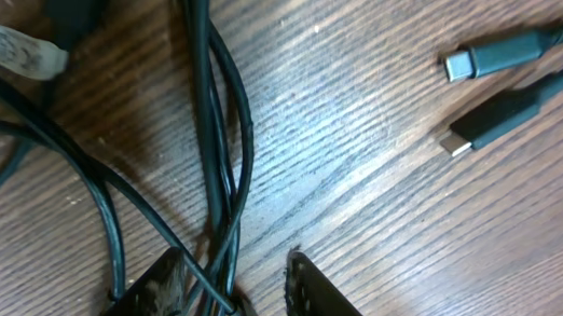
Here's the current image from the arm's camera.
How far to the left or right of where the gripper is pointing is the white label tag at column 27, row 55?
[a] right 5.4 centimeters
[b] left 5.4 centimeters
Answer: [b] left 5.4 centimeters
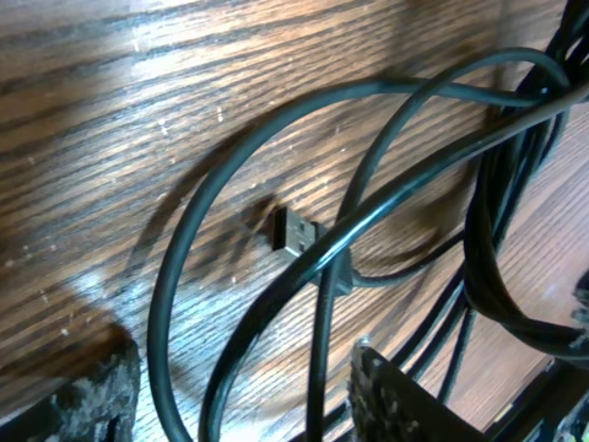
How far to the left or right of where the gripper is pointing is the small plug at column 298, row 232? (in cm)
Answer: right 1.4 centimeters
